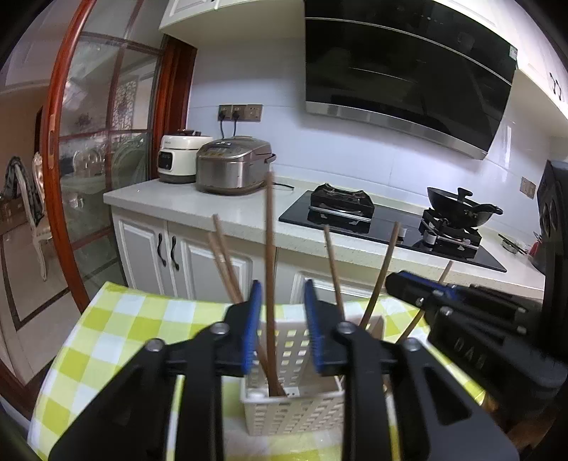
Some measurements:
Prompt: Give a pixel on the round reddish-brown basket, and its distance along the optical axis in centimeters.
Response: I can't spot any round reddish-brown basket.

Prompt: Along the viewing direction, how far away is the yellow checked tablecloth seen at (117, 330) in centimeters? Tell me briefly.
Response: Maybe 27.5 centimeters.

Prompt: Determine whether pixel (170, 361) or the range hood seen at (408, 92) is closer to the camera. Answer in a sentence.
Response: Pixel (170, 361) is closer to the camera.

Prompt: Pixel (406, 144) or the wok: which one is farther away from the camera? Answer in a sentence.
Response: The farther one is pixel (406, 144).

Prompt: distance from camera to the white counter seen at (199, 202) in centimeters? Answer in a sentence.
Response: The camera is 68.5 centimeters from the white counter seen at (199, 202).

